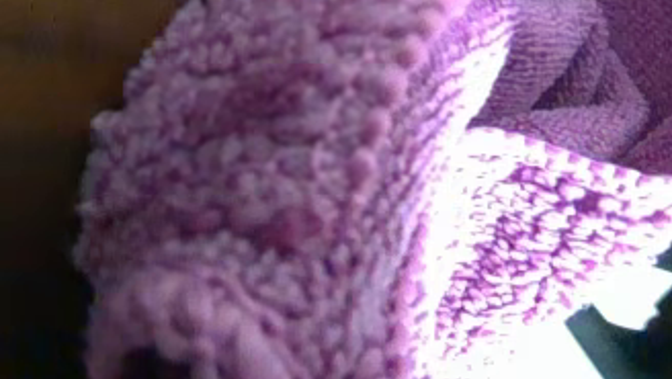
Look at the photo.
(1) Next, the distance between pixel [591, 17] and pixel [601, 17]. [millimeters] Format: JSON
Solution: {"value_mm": 3}
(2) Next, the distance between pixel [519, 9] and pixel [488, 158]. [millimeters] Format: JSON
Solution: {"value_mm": 27}
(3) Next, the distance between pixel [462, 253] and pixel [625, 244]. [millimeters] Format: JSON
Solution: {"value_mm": 25}
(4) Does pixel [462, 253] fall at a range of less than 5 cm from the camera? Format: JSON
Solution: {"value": false}
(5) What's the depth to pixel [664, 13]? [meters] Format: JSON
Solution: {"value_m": 0.112}
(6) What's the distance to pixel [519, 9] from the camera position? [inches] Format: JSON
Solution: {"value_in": 4.1}
